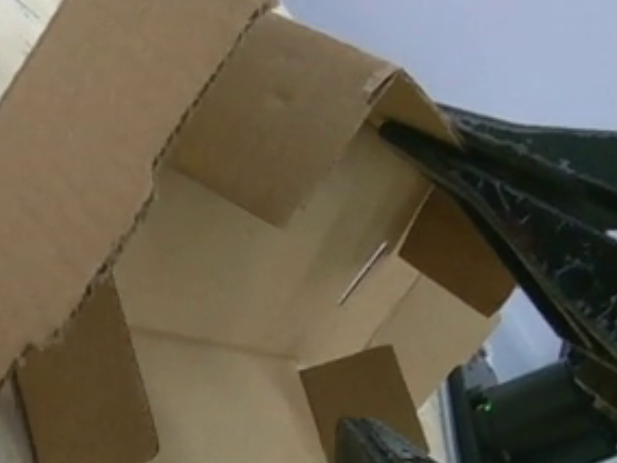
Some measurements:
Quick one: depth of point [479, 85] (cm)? 81.3
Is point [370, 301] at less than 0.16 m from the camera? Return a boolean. False
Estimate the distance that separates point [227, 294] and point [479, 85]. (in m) 0.554
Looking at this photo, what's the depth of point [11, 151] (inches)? 5.9
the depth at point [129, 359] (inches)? 8.0
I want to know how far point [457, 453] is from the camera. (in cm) 55.5
